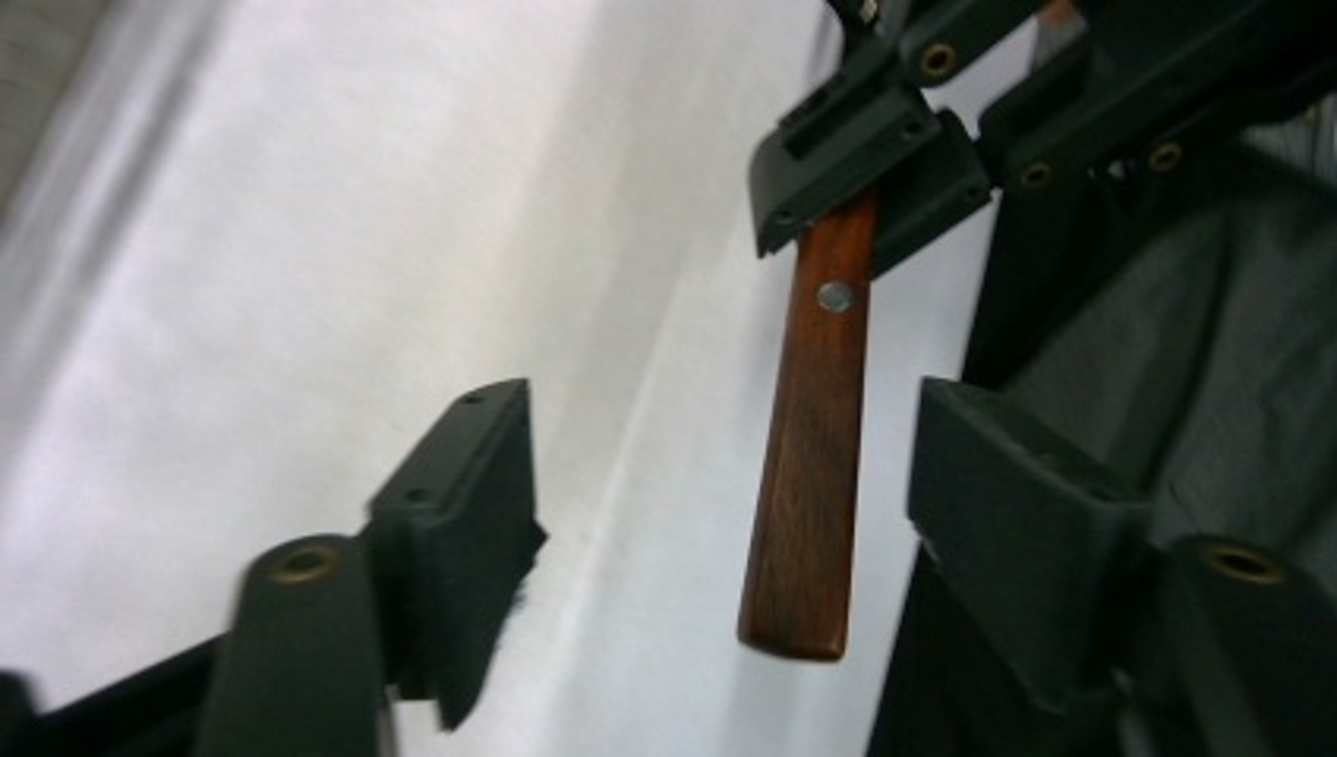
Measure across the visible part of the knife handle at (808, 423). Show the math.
Actual size ≈ 1.4 cm
Edges: (773, 421), (858, 427)
Size in the image = sqrt((858 - 773)^2 + (427 - 421)^2) = 85 px
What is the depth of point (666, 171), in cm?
19.6
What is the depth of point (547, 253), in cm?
18.9
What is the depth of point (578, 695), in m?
0.174
